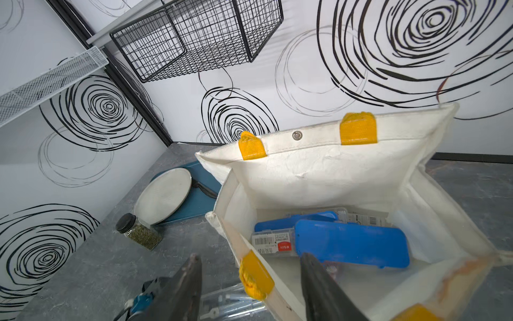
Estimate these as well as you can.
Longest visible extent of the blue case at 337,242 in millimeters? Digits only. 155
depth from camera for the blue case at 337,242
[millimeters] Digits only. 259
